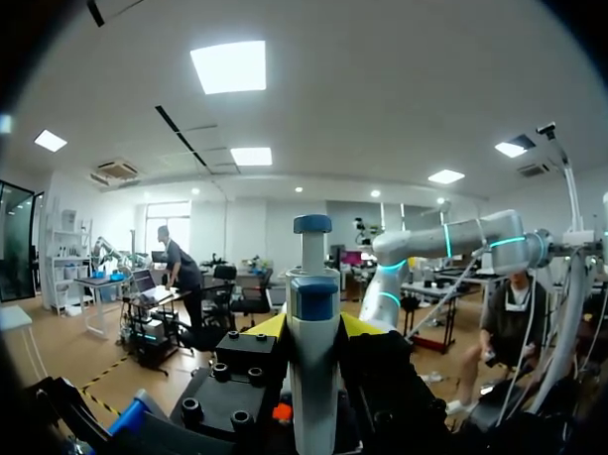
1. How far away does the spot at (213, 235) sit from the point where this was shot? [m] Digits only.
4.96
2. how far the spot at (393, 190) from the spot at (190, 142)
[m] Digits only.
4.18
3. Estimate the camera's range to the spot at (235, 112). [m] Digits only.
1.95
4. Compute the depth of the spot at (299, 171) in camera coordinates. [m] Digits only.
3.86
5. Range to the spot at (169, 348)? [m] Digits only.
1.81
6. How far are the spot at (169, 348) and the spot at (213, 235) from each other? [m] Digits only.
3.44
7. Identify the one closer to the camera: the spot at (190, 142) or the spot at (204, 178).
spot at (190, 142)
